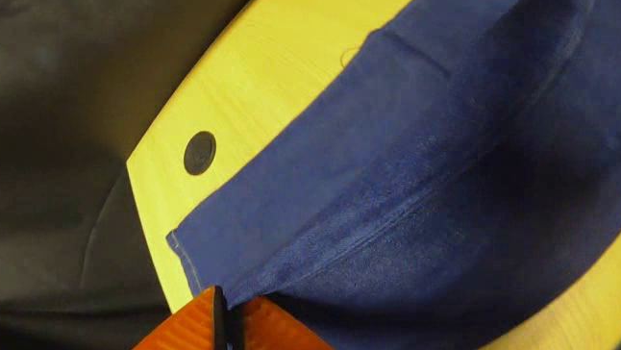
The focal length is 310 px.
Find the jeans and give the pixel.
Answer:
(434, 168)

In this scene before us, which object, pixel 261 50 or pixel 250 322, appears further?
pixel 261 50

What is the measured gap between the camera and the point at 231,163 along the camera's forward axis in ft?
0.582

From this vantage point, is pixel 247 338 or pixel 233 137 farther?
pixel 233 137

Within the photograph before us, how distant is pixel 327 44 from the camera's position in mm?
157

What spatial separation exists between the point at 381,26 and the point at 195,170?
15.2 cm

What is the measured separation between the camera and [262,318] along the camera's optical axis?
0.105 meters

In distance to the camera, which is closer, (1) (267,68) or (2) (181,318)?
(2) (181,318)

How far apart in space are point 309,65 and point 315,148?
0.192 feet

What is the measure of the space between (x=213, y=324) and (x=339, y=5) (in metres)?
0.192

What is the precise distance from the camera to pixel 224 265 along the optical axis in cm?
14.8

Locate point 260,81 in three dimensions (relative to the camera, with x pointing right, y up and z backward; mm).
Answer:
(-28, 65, -179)

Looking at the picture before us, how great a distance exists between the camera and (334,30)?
0.156 metres

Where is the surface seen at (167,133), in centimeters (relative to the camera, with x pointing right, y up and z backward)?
(-11.4, 3.9, -22.7)

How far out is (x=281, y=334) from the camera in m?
0.094

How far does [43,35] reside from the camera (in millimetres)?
138

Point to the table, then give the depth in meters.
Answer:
[281,53], 0.174 meters

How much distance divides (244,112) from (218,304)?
0.410ft

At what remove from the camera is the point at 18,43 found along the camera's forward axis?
0.127 metres
